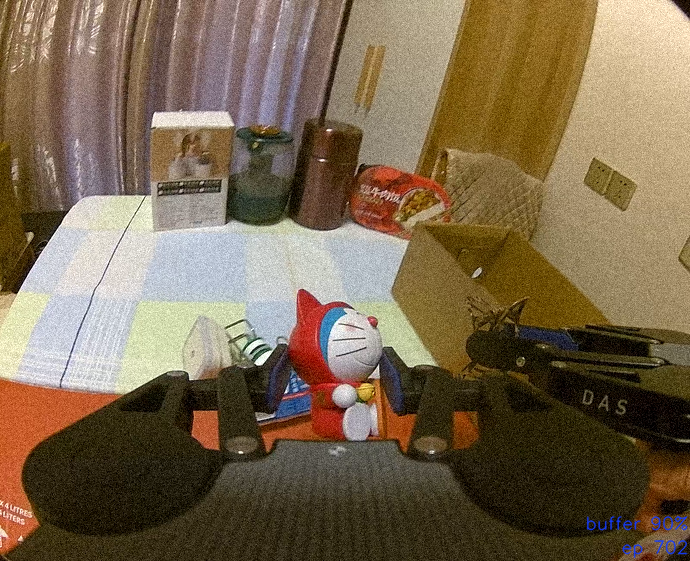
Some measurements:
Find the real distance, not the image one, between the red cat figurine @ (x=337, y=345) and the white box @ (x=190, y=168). around 43.7 cm
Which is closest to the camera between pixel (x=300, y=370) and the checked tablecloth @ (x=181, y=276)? pixel (x=300, y=370)
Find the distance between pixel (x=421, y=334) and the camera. around 42.6 cm
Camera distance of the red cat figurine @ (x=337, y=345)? around 13.1 cm
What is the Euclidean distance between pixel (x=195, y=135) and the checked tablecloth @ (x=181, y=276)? around 21.2 cm
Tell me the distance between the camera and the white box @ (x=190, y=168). around 44.7 cm
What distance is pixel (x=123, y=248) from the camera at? around 42.8 cm
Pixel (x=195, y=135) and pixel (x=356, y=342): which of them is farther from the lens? pixel (x=195, y=135)
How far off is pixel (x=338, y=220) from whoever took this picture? around 61.6 cm
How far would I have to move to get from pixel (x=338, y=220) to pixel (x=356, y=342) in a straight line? around 50.2 cm
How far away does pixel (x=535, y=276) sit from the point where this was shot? around 45.9 cm
